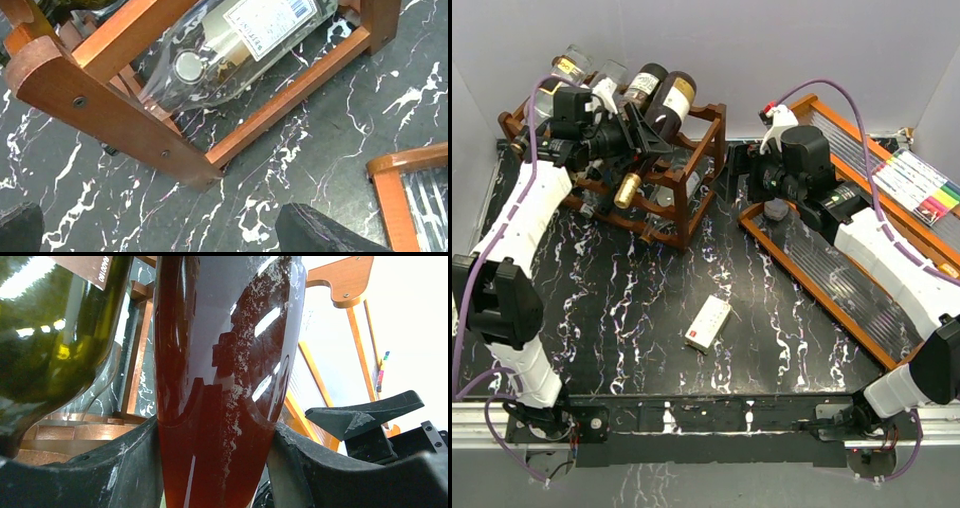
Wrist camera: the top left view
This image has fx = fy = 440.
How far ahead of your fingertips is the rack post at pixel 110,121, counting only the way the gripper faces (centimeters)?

9.8 cm.

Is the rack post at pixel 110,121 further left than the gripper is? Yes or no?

Yes.

